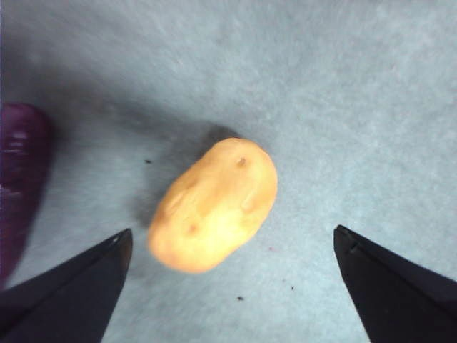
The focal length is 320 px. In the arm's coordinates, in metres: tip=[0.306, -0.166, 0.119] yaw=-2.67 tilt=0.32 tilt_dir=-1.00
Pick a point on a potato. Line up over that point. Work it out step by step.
Potato: at (214, 203)
Spot straight below the gripper: (236, 214)
Offset right in the image ≈ -0.013 m
Offset up in the image ≈ 0.007 m
Image right, in the arm's axes = (cos(yaw), sin(yaw)) = (cos(-2.67), sin(-2.67)) = (-0.891, -0.454)
Image up, in the arm's axes = (-sin(yaw), cos(yaw)) = (0.454, -0.891)
Move = offset right × image right + offset up × image up = -0.013 × (-0.891, -0.454) + 0.007 × (0.454, -0.891) = (0.015, 0.000) m
New position = tip + move = (0.306, -0.166) + (0.015, 0.000) = (0.321, -0.166) m
Distance to move = √(0.015² + 0.000²) = 0.015 m
Lined up to begin with (within 0.02 m)? 0.015 < 0.02, so yes
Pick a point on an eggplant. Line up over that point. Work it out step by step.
Eggplant: at (18, 171)
Spot straight below the gripper: (236, 214)
Offset right in the image ≈ -0.138 m
Offset up in the image ≈ 0.025 m
Image right, in the arm's axes = (cos(yaw), sin(yaw)) = (cos(-2.67), sin(-2.67)) = (-0.891, -0.454)
Image up, in the arm's axes = (-sin(yaw), cos(yaw)) = (0.454, -0.891)
Move = offset right × image right + offset up × image up = -0.138 × (-0.891, -0.454) + 0.025 × (0.454, -0.891) = (0.134, 0.040) m
New position = tip + move = (0.306, -0.166) + (0.134, 0.040) = (0.440, -0.126) m
Distance to move = √(0.134² + 0.040²) = 0.140 m
Lined up to begin with (within 0.02 m)? 0.140 ≥ 0.02, so no
